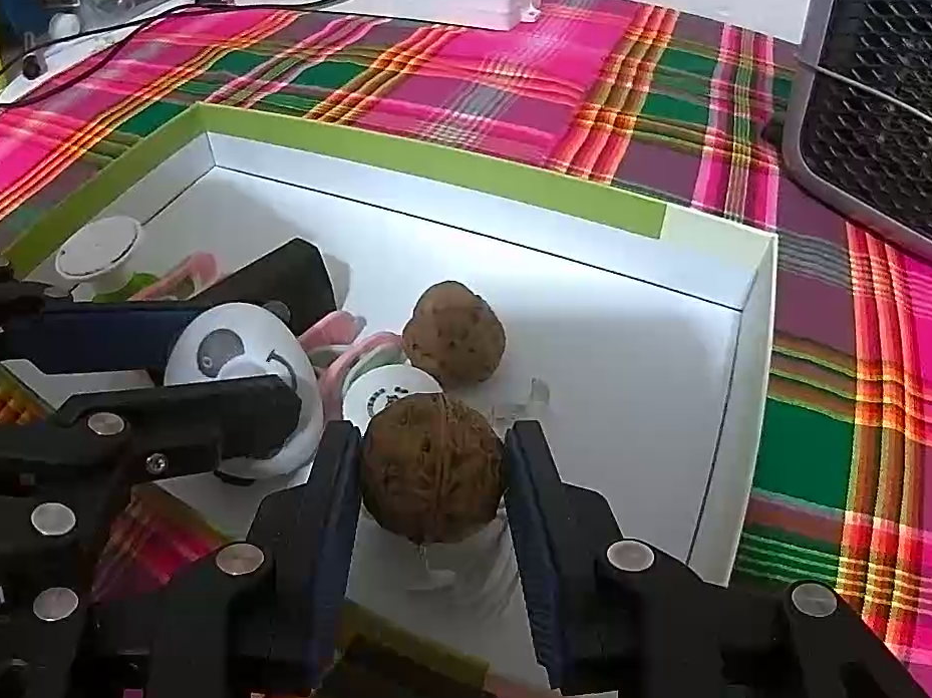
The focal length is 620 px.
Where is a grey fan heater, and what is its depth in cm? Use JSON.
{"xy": [929, 58], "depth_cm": 16.8}
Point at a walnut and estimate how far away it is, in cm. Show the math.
Position in the image: (432, 461)
Edges: (430, 394), (430, 543)
Size in the image = 543 − 394 = 149 px
Actual size ≈ 2.8 cm
Depth = focal length × actual size ÷ size in the image = 620 × 2.8 ÷ 149 = 11.7 cm
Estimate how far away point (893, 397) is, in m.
0.163
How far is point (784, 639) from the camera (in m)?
0.060
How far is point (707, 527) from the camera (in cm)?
13.5
